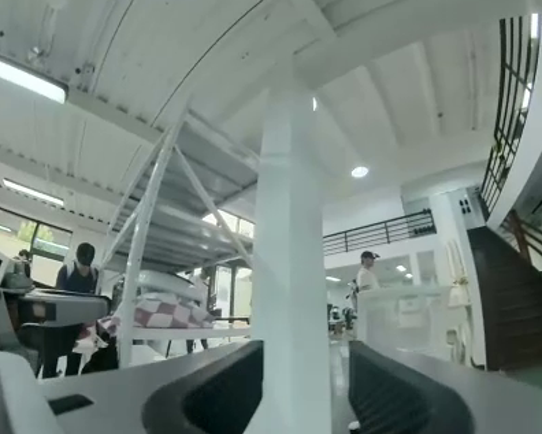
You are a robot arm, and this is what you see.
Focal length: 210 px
please estimate depth for point [379, 300]
(in centimetres) Digits only.
76.4
I'd like the distance from the camera to point [203, 192]. (in centimetres) Digits only.
83.1
Quick one: depth of point [274, 203]? (in centimetres) Digits only.
89.0
I'd like the distance from the camera to point [438, 125]. (in centimetres) Digits only.
398.7
Compute the depth of point [411, 106] in camera coordinates. (in centimetres) Digits only.
375.4
Is point [474, 197] farther from the camera than point [296, 415], or is it the other way around?
point [474, 197]
How long would a straight line from point [474, 197] to point [296, 415] be? (in centimetres) Digits only.
640.4
